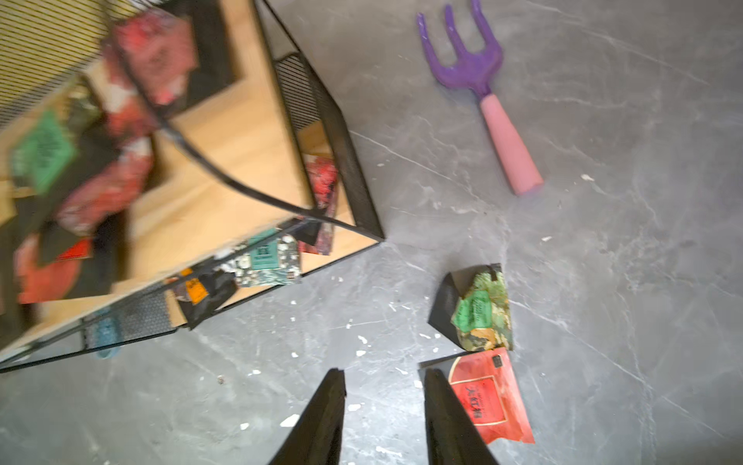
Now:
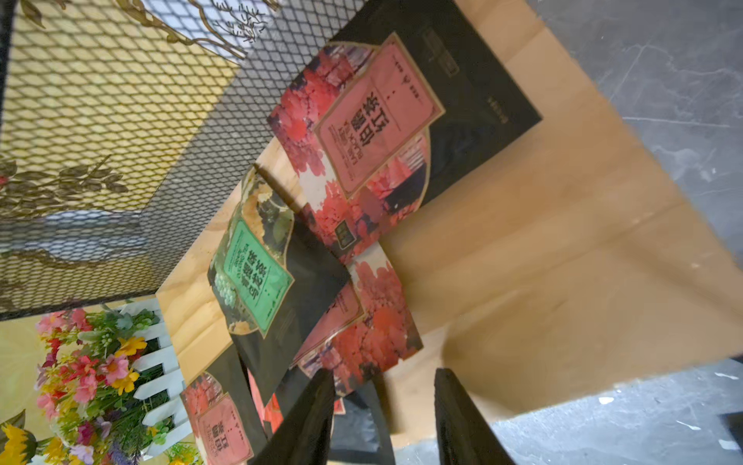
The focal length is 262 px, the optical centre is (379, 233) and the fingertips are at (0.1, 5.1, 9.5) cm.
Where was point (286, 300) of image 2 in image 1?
[67, 169]
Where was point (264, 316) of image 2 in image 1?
[46, 181]
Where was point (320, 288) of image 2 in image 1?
[92, 164]
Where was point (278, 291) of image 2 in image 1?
[63, 163]
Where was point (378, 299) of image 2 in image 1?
[134, 174]
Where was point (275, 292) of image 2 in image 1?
[60, 163]
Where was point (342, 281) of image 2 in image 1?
[110, 161]
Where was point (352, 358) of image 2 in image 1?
[102, 210]
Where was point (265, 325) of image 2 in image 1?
[44, 189]
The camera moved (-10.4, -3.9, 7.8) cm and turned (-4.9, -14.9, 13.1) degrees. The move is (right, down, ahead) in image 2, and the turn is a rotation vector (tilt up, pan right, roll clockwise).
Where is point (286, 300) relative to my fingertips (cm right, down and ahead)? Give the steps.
Match in image 1: (67, 169)
Lens distortion: small
With the camera's turn undone = (67, 169) rotated by (4.9, 14.9, -13.1) degrees = (186, 213)
Disparity in x = 186 - 286 = -100 px
Pixels from centre = 186 - 379 = -193 px
Depth = (focal length * move right - pixels from centre * move ahead) / disparity = (262 * (-10.4) - (-193) * 7.8) / (-100) = (-2724.8 - (-1505.4)) / (-100) = -1219.4 / (-100) = 12.2 cm
Right of the camera: about -4.3 cm
Down from the camera: about 2.9 cm
From the fingertips = (right, down, depth) - fingertips = (-4.3, 2.9, 12.2) - (0.1, 5.1, 9.5) = (-4.4, -2.2, 2.7) cm
Would closing now pinch that exact spot? no
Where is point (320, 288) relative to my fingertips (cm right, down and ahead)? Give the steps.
Match in image 1: (92, 164)
Lens distortion: small
With the camera's turn undone = (92, 164) rotated by (4.9, 14.9, -13.1) degrees = (200, 204)
Disparity in x = 200 - 320 = -120 px
Pixels from centre = 200 - 379 = -179 px
Depth = (focal length * move right - pixels from centre * move ahead) / disparity = (262 * (-10.4) - (-179) * 7.8) / (-120) = (-2724.8 - (-1396.2)) / (-120) = -1328.6 / (-120) = 11.1 cm
Right of the camera: about -2.5 cm
Down from the camera: about 2.1 cm
From the fingertips = (right, down, depth) - fingertips = (-2.5, 2.1, 11.1) - (0.1, 5.1, 9.5) = (-2.6, -3.0, 1.6) cm
Would closing now pinch that exact spot? no
